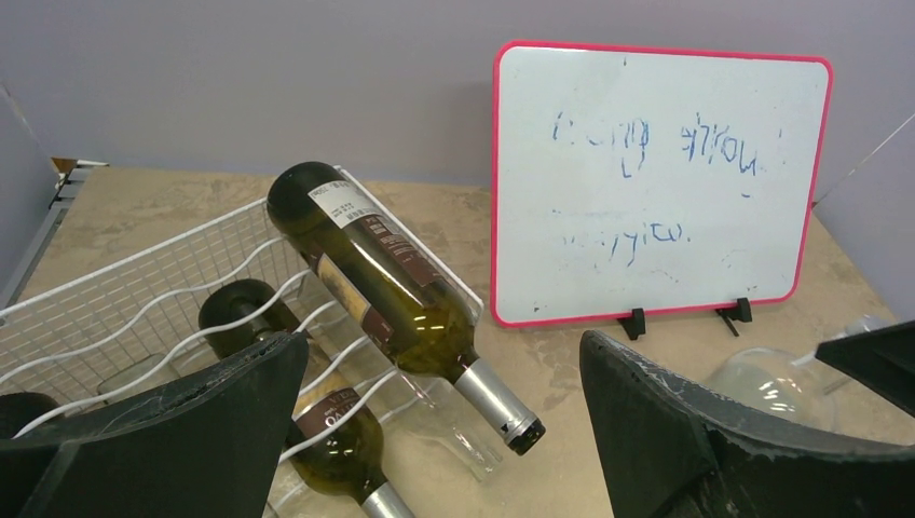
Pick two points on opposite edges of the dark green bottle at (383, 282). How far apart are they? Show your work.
Real size ≈ 28.9 cm
Opposite edges: (282, 173), (533, 444)
Size in the image = sqrt((533 - 282)^2 + (444 - 173)^2) = 369 px
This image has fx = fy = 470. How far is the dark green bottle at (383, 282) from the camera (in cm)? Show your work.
Distance = focal length * real size / size in the image = 470 * 28.9 / 369 = 36.8 cm
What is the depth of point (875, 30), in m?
0.57
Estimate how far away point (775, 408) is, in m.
0.36
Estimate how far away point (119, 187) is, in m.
0.57
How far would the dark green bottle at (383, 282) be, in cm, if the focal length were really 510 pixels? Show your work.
Distance = focal length * real size / size in the image = 510 * 28.9 / 369 = 39.9 cm
